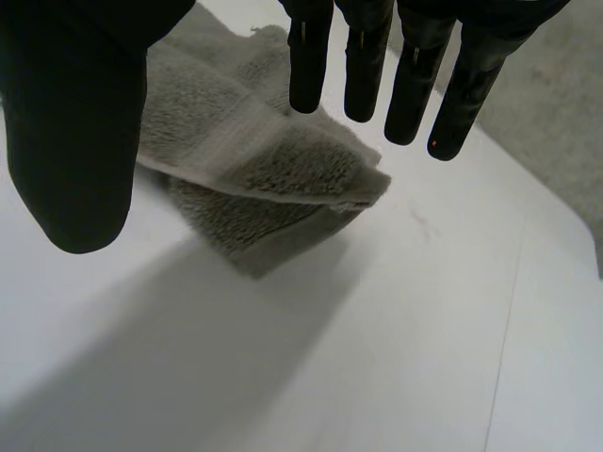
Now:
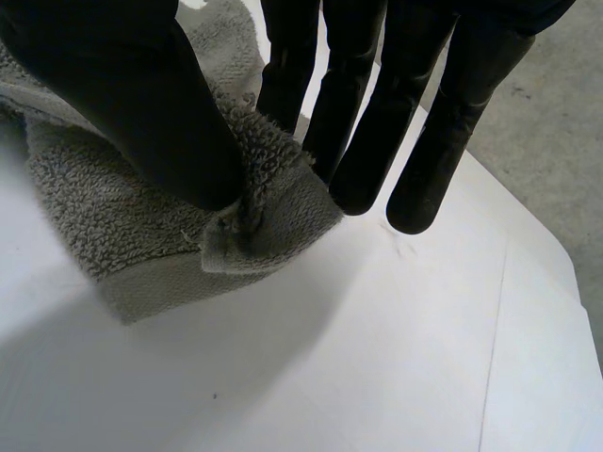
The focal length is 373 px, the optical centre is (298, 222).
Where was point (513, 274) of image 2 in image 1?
[530, 247]
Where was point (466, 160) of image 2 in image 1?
[489, 145]
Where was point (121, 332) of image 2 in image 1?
[246, 288]
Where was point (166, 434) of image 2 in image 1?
[284, 351]
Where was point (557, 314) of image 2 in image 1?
[571, 281]
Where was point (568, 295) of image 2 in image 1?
[584, 265]
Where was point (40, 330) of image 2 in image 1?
[202, 285]
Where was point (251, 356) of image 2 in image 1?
[328, 305]
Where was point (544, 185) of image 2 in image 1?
[564, 165]
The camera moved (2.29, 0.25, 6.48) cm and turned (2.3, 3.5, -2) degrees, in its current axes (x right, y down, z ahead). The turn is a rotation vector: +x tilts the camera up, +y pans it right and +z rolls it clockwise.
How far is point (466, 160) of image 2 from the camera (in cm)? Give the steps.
In image 1: (489, 145)
Lens distortion: small
Corrected for the turn = (489, 145) rotated by (-2.3, -3.5, 2) degrees = (462, 169)
Shift in y = 169 - 160 = 9 px, too small to triangulate
Depth ≈ 55.8 cm
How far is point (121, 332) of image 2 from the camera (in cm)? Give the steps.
In image 1: (246, 288)
Lens distortion: small
Corrected for the turn = (246, 288) rotated by (-2.3, -3.5, 2) degrees = (219, 302)
Shift in x = 219 - 121 = 98 px
Pixels from centre = 219 - 298 = -79 px
Depth = (focal length * move right - pixels from centre * move ahead) / shift = (373 * 2.29 - (-79) * 6.48) / 98 = (854.17 - (-511.92)) / 98 = 1366.09 / 98 = 13.9 cm
